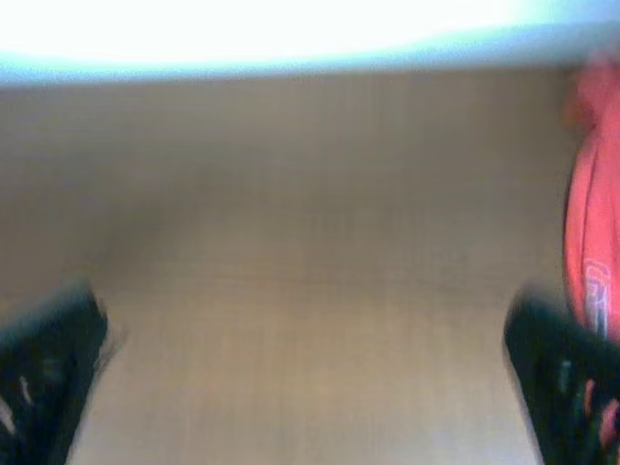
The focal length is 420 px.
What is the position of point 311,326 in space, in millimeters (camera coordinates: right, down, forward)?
(2, 105, 469)

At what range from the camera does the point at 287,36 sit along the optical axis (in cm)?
62.9

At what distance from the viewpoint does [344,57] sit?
26.22 inches

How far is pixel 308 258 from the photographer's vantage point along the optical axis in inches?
20.02

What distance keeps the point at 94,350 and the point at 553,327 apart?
0.099 metres

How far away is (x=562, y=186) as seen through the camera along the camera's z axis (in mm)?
541

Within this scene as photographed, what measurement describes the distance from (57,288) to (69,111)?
30.8cm

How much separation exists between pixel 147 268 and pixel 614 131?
0.628m

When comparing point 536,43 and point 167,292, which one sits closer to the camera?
point 167,292

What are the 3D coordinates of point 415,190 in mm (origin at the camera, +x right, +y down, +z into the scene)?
(137, -55, 548)

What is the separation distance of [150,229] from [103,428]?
0.773ft

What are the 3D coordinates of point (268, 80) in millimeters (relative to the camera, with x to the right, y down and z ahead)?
(-67, -240, 662)

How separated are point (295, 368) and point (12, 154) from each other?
1.744ft

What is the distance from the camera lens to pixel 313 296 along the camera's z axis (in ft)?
1.592

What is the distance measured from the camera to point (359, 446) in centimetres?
40.9

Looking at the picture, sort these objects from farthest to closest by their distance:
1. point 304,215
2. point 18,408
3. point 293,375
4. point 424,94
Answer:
point 424,94 > point 304,215 > point 293,375 > point 18,408

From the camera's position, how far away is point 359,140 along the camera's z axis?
0.594 meters

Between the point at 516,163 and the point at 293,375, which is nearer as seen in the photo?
the point at 293,375

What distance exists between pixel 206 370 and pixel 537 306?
0.417 meters

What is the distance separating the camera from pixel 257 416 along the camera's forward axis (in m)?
0.426

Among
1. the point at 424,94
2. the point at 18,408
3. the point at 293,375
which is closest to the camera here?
the point at 18,408

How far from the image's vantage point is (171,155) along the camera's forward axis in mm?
598
